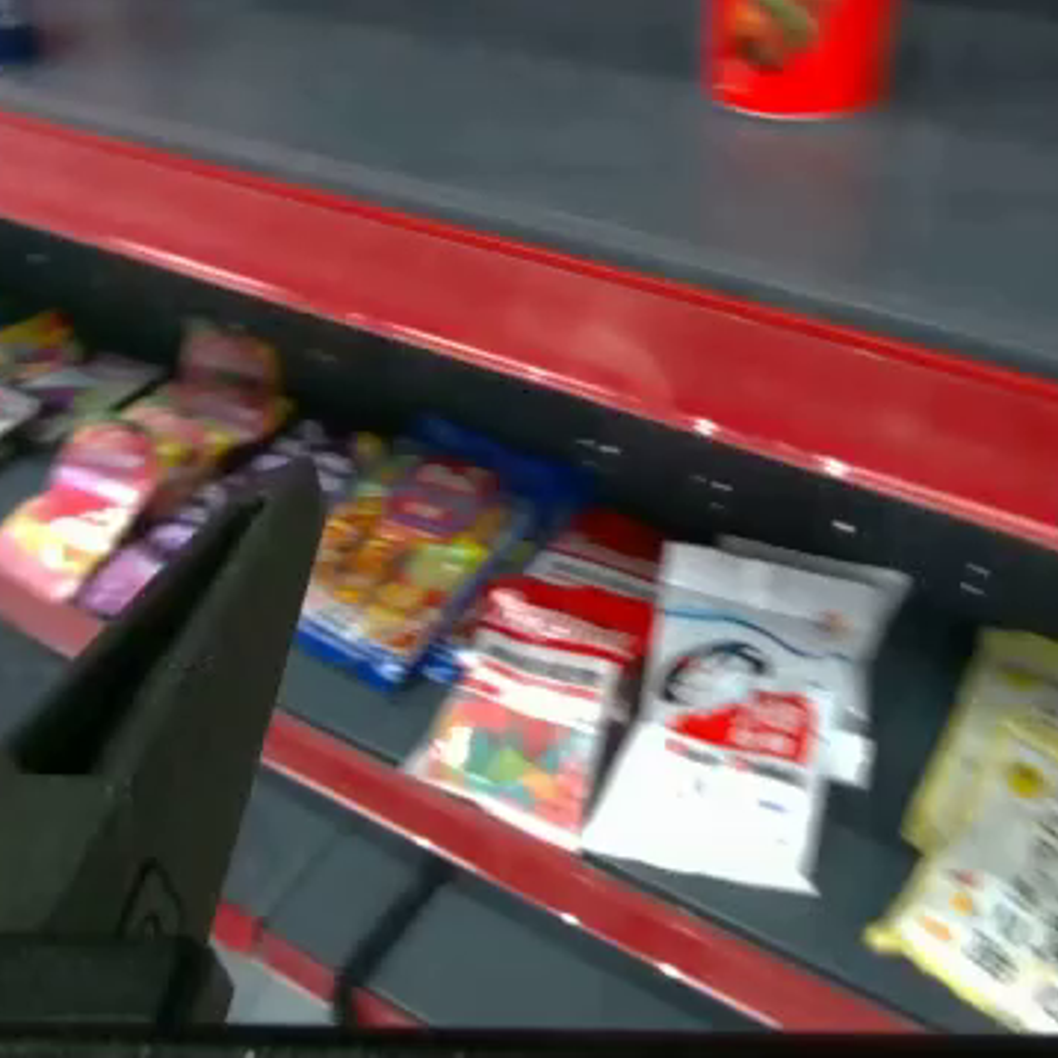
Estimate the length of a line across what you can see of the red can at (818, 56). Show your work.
True span ≈ 6.7 cm
Edges: (707, 56), (888, 56)
Span in pixels = 888 - 707 = 181 px
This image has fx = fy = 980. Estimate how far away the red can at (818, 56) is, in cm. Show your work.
Depth = focal length · true span / span in pixels = 980 · 6.7 / 181 = 36.3 cm
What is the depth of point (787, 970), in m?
0.564
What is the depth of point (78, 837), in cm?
7.3
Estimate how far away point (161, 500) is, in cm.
80.0
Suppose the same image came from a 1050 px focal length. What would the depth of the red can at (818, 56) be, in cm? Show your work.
Depth = focal length · true span / span in pixels = 1050 · 6.7 / 181 = 38.9 cm
